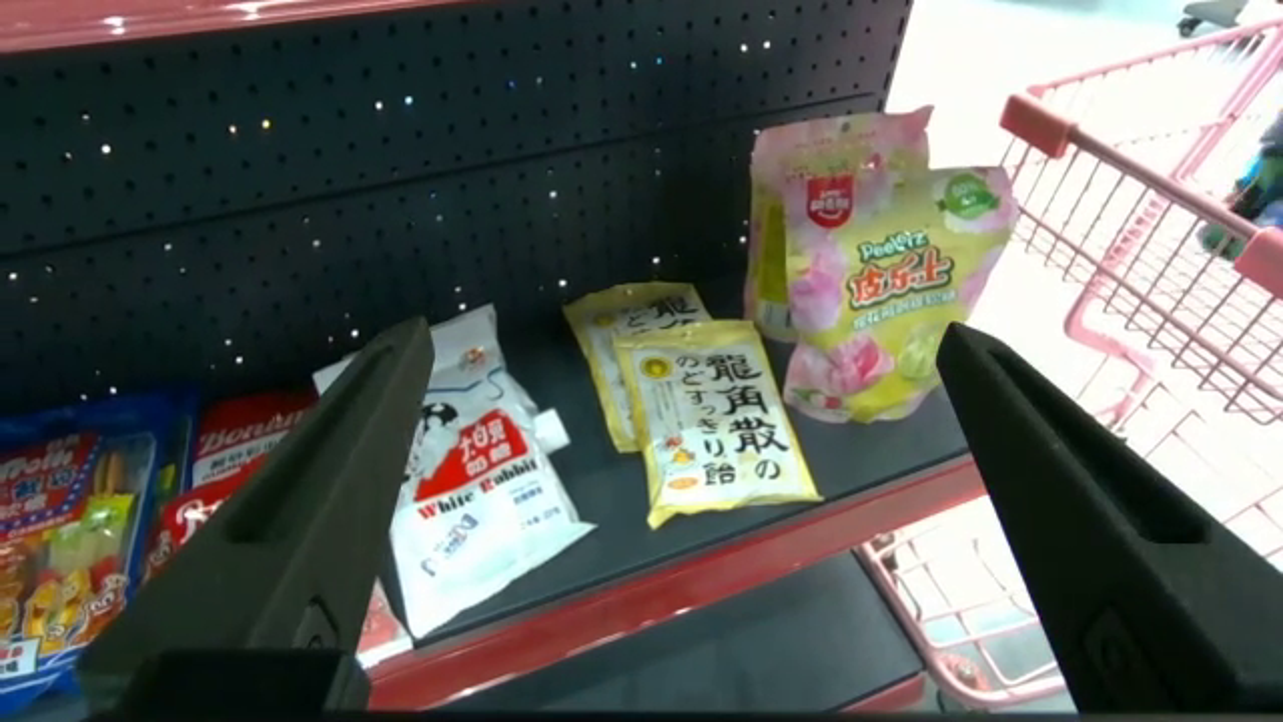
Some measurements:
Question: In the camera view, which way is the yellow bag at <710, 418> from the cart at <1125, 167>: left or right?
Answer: left

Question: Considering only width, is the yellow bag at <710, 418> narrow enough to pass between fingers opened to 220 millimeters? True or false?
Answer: true

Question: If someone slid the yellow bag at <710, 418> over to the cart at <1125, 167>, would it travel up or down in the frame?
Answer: up

